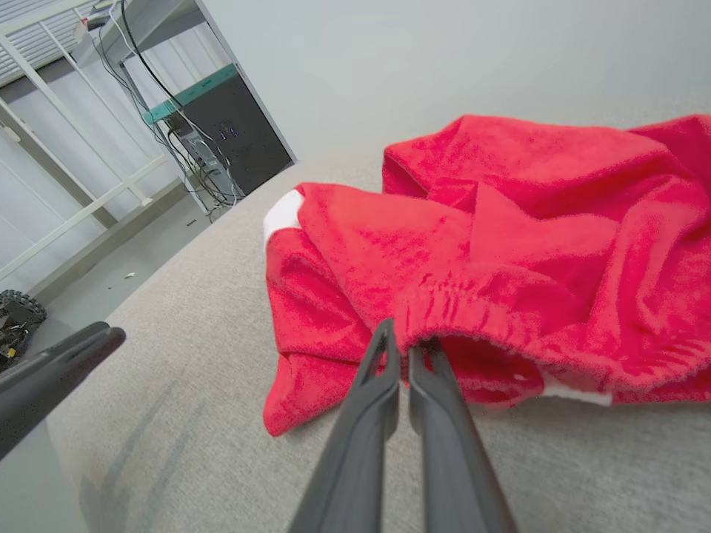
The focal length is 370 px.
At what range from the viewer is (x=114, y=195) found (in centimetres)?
173.7

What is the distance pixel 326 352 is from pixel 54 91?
76.68 inches

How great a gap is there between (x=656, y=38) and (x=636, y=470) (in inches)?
21.37

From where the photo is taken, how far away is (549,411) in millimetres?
124

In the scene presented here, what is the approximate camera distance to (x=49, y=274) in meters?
1.727

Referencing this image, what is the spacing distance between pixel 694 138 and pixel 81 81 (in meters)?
2.046

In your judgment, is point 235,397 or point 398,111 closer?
point 235,397

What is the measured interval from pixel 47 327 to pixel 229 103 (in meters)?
1.151

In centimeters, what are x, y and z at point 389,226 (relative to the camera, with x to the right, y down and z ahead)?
(1.5, -1.8, 16.2)

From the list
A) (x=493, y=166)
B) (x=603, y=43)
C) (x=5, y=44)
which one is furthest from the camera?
(x=5, y=44)

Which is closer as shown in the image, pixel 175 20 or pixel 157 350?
pixel 157 350

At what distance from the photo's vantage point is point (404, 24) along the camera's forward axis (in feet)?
1.904

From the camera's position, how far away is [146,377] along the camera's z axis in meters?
0.310

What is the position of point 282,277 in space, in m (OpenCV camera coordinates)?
(-0.036, 0.005, 0.185)

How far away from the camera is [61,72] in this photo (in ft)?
5.005

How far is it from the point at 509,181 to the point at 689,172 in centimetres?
6.8

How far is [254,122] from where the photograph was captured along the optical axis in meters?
1.381

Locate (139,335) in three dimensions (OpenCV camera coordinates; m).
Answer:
(-0.212, 0.068, 0.382)

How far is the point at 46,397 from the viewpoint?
0.178 meters

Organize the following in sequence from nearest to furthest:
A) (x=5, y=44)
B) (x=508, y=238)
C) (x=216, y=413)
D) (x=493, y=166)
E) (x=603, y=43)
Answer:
(x=508, y=238) → (x=493, y=166) → (x=216, y=413) → (x=603, y=43) → (x=5, y=44)

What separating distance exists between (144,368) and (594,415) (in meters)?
0.335

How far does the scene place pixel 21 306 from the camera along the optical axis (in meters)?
1.571

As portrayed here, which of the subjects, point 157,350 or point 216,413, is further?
point 157,350
